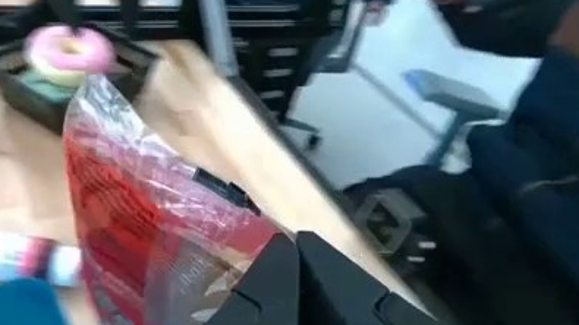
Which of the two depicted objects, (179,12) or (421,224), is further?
(179,12)

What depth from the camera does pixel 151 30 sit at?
0.664 m

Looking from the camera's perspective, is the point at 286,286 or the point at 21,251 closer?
the point at 286,286

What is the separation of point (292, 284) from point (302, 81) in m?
0.822

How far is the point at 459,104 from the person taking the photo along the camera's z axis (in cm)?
94.7

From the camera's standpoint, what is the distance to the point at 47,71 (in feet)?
1.460

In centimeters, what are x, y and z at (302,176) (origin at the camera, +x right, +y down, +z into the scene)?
(1.3, 1.5, 51.9)

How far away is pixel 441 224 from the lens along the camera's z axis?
80.6 cm

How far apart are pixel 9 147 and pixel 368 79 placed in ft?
7.468

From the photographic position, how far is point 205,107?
1.877 feet

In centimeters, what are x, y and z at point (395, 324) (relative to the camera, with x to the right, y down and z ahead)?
(1.4, 2.2, 6.5)

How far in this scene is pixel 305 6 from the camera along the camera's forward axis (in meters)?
0.810

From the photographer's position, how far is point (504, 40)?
881mm

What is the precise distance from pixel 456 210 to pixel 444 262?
0.109 m

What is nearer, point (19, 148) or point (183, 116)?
point (19, 148)

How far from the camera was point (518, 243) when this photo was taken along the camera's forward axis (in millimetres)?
784

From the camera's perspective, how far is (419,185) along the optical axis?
87.3 cm

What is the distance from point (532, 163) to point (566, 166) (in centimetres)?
5.0

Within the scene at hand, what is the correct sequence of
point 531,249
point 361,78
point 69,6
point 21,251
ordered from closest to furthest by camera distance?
point 21,251 → point 69,6 → point 531,249 → point 361,78

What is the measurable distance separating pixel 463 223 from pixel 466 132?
8.21 inches

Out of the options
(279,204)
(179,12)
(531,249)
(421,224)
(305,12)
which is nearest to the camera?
(421,224)

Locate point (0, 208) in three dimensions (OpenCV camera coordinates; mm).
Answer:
(-239, 38, 373)

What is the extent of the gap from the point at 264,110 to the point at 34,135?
0.892 ft
